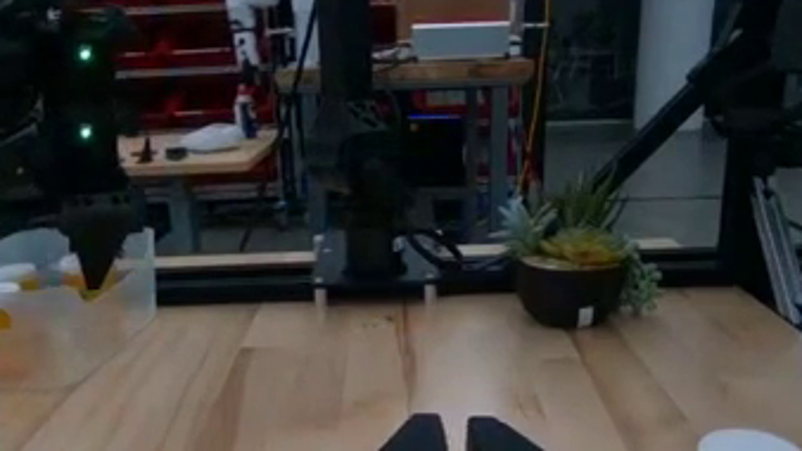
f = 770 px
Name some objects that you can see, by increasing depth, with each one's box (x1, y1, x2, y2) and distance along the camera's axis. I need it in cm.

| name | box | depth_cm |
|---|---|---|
| potted succulent plant | [501, 178, 660, 328] | 63.6 |
| wooden workbench | [275, 57, 536, 93] | 212.6 |

